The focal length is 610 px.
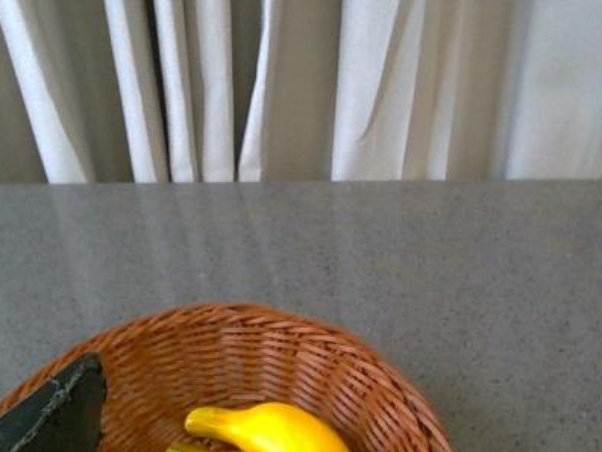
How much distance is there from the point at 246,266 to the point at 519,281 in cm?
23.0

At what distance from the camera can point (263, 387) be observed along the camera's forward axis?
0.371 m

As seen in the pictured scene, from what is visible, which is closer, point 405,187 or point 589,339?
point 589,339

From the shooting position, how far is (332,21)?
0.577 metres

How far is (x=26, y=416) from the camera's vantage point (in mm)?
80

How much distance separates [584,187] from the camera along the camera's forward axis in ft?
2.056

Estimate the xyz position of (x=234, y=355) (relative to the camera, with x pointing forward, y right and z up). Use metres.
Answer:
(0.370, -0.041, -0.080)

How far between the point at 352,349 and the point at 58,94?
1.438 feet

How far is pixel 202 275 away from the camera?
1.694ft

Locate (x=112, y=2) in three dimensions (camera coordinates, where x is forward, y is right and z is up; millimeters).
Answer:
(554, -172, 204)

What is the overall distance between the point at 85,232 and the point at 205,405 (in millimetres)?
274

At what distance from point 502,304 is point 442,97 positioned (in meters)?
0.225

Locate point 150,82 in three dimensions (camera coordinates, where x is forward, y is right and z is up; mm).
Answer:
(608, -150, 143)

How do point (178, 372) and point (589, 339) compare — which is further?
point (589, 339)

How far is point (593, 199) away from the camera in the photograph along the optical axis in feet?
1.995

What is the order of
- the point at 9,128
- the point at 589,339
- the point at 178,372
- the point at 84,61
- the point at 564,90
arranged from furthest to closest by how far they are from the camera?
the point at 9,128 → the point at 84,61 → the point at 564,90 → the point at 589,339 → the point at 178,372

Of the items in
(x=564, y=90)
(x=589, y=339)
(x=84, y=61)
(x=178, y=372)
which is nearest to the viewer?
(x=178, y=372)

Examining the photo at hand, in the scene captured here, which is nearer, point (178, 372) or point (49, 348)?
point (178, 372)

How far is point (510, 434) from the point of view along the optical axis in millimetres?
367

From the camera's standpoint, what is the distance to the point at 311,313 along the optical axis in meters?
0.469

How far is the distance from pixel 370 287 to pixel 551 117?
27.0cm

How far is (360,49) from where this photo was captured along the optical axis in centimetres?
55.1

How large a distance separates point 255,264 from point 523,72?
0.320 meters
